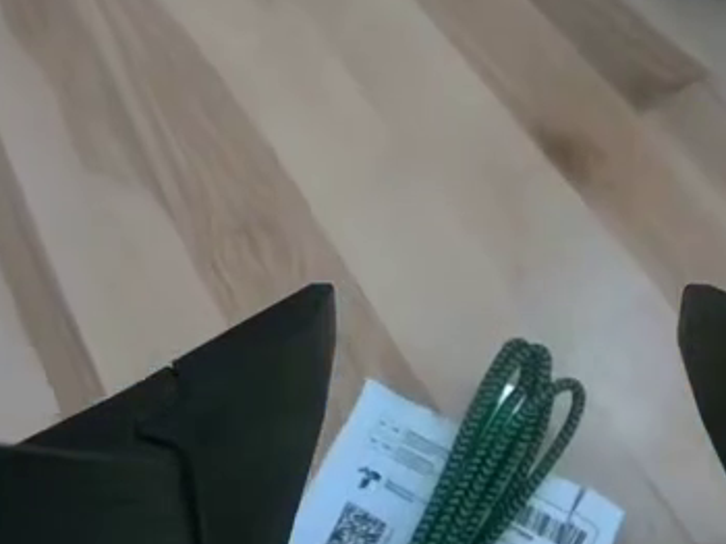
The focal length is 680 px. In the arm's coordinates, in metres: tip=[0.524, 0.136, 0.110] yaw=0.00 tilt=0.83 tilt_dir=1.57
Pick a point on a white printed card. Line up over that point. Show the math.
White printed card: pixel (405, 497)
Spot straight below the gripper: (485, 405)
Gap right in the picture ≈ -0.023 m
Gap up in the picture ≈ -0.023 m
Picture right, in the arm's axes = (cos(yaw), sin(yaw)) = (cos(0.00), sin(0.00)) = (1.000, 0.000)
Picture up, in the arm's axes = (-sin(yaw), cos(yaw)) = (0.000, 1.000)
Move = gap right × picture right + gap up × picture up = -0.023 × (1.000, 0.000) + (-0.023) × (0.000, 1.000) = (-0.023, -0.023) m
Target = tip + move = (0.524, 0.136) + (-0.023, -0.023) = (0.501, 0.113) m
Length of the move = √((-0.023)² + (-0.023)²) = 0.033 m
Lined up already (within 0.02 m)? 0.033 ≥ 0.02, so no
